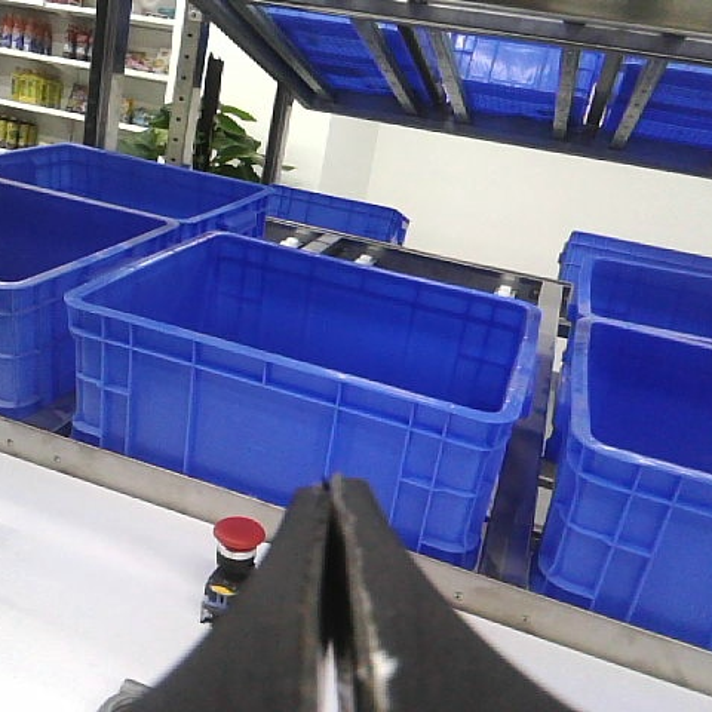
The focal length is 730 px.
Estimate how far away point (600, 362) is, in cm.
83.9
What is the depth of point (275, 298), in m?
0.95
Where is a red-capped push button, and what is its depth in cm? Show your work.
Position in the image: (238, 533)
Opposite edges: (214, 534), (264, 534)
Span in the image = 264 − 214 = 50 px
Actual span ≈ 3.7 cm
Distance = focal length × actual span ÷ span in the image = 730 × 3.7 ÷ 50 = 54.0 cm
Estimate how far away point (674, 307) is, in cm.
108.4
